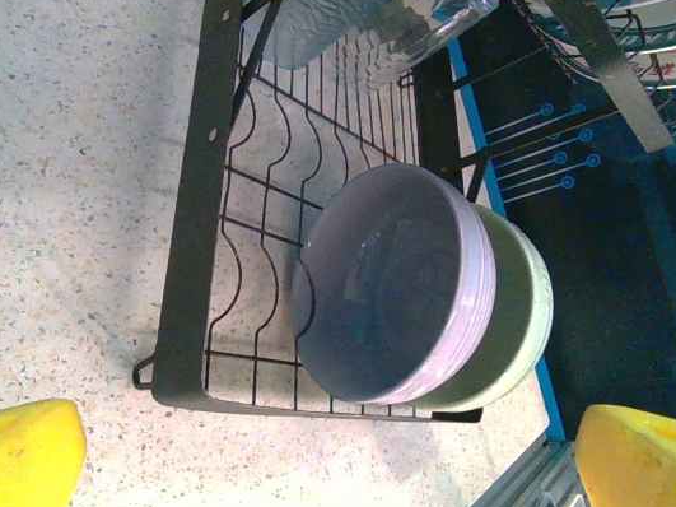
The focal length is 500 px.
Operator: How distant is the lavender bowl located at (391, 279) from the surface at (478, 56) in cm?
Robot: 57.0 cm
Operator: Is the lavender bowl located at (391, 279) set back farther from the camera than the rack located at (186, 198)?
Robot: yes
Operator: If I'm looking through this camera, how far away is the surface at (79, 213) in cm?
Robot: 28.3 cm
